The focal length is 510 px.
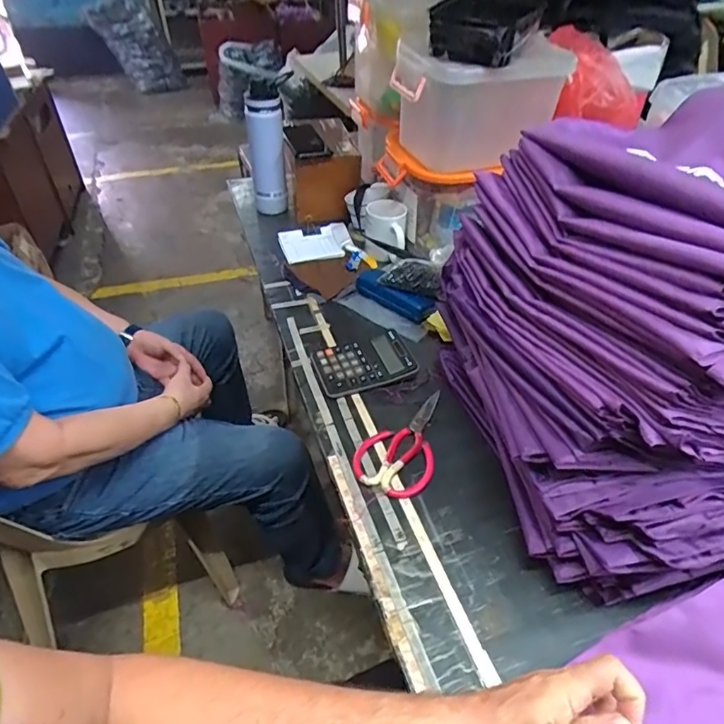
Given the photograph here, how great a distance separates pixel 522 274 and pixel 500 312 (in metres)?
0.060

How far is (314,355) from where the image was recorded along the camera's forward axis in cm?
80.4

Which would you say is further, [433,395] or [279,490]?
[279,490]

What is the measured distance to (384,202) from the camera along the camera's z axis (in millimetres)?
1021

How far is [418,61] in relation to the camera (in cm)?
81.0

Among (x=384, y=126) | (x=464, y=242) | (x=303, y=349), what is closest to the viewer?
(x=464, y=242)

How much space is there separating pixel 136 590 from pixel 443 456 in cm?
108.8

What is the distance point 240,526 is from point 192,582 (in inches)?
6.85

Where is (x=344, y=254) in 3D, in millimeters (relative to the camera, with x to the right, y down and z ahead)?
(-35, -214, 1026)

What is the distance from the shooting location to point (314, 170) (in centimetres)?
104.3

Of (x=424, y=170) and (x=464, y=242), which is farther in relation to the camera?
(x=424, y=170)

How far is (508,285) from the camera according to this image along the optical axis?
24.28 inches

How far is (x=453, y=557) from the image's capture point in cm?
56.6

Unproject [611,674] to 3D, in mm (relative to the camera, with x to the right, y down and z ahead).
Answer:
(181, 227, 372)

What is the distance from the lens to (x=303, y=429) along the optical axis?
1.714 meters

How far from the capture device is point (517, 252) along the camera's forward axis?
0.604m

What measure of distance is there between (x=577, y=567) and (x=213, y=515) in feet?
3.596

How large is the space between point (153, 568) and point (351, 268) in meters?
0.982

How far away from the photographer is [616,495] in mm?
506

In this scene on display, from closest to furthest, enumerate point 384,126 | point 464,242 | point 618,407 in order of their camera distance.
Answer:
point 618,407 < point 464,242 < point 384,126

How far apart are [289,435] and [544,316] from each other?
0.553m

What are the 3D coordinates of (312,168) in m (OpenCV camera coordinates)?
(-0.102, -0.394, 1.045)

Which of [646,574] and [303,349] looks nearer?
[646,574]
